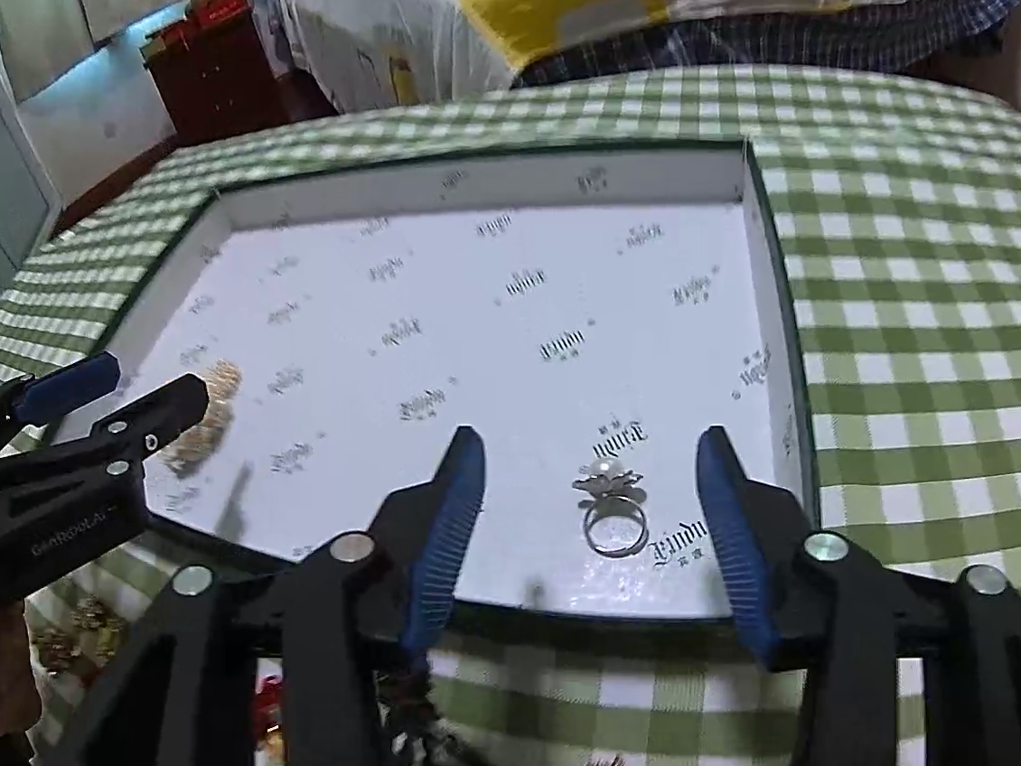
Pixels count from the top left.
The green checked cloth at x=1000, y=354 doesn't move. Which way, right or left, does the pearl flower need to travel in the image to reach it? right
relative to the green checked cloth at x=1000, y=354, is the pearl flower down or up in the photo down
Hey, can you tell me if the pearl flower is narrower than 46 mm? Yes.
